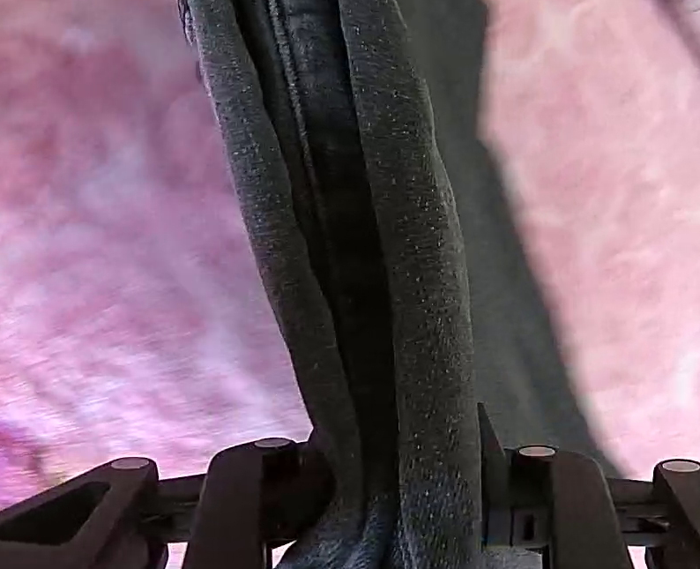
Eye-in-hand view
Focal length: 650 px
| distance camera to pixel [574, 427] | 15.5 inches |
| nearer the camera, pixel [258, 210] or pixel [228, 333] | pixel [258, 210] |
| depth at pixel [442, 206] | 4.2 inches |
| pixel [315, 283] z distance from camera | 4.4 inches |
